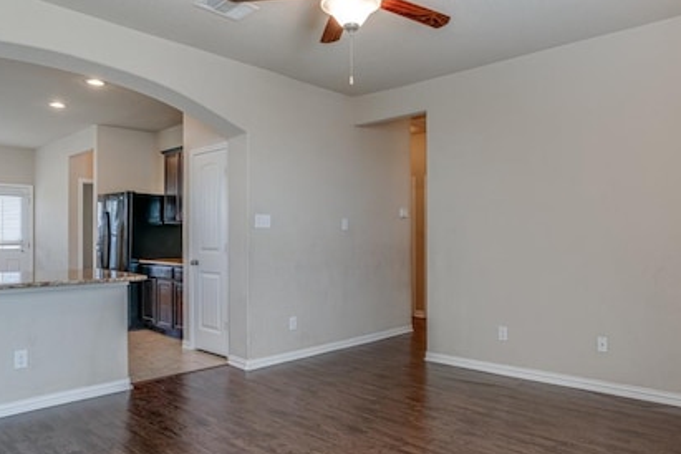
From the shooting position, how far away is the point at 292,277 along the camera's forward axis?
5.04 m

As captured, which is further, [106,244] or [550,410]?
[106,244]

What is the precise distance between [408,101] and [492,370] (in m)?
2.69

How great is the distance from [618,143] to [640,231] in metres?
0.68

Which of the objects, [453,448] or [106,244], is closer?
[453,448]

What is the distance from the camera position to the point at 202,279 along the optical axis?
17.9ft

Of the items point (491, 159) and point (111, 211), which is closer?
point (491, 159)

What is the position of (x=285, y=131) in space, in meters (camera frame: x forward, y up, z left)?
(5.01, 0.92, 0.53)

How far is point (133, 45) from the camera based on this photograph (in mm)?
3808

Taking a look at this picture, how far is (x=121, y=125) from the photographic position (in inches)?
280

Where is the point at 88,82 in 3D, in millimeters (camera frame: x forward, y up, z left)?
(5166, 1436, 2494)

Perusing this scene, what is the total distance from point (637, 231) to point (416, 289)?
3901 millimetres

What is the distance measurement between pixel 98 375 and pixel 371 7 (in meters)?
3.31

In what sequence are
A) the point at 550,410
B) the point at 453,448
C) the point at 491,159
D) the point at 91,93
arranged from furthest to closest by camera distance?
the point at 91,93
the point at 491,159
the point at 550,410
the point at 453,448

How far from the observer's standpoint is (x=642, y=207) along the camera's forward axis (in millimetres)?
3719

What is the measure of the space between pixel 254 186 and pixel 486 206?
6.94 feet

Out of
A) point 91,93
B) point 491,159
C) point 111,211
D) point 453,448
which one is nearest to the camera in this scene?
point 453,448

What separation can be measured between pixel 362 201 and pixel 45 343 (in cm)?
329

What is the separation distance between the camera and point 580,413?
11.3ft

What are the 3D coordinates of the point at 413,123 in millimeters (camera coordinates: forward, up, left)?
(6793, 1366, -966)

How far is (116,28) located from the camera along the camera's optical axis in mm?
3715

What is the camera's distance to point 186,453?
9.46 ft

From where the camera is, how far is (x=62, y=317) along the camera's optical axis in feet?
12.5
